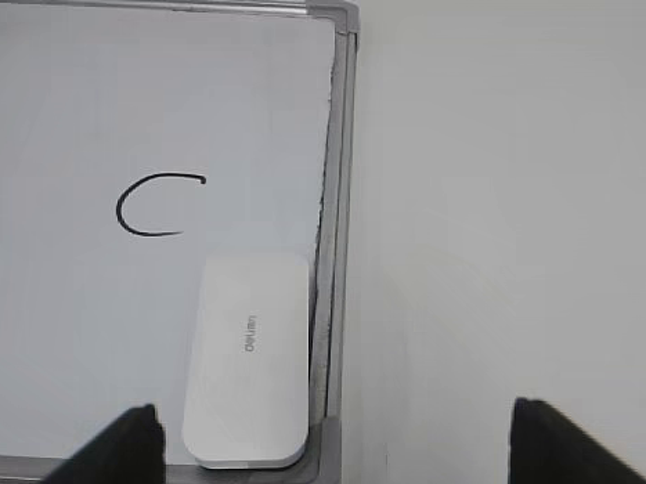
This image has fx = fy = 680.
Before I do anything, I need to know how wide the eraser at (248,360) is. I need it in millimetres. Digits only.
68

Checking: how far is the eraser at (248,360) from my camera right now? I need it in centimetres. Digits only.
39.4

